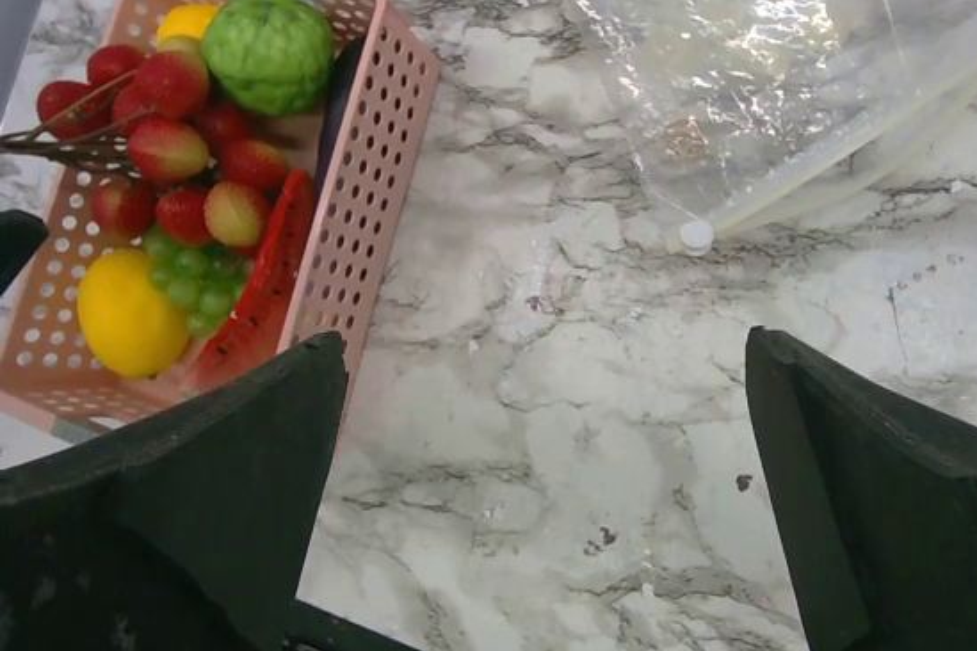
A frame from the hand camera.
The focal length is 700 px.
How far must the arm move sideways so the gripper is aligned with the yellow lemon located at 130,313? 26.8 cm left
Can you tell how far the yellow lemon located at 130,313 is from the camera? ~42.6 cm
